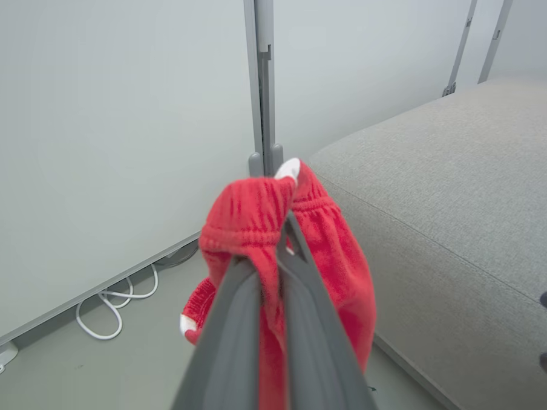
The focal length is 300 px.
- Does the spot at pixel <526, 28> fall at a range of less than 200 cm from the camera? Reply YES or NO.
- YES
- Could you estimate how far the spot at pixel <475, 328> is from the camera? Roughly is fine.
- 34 cm
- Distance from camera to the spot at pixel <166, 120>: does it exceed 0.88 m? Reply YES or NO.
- NO
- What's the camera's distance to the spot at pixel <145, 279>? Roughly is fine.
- 78 cm
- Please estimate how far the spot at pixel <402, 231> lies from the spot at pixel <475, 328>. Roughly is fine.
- 14 cm
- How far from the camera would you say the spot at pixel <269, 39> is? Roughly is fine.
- 66 cm
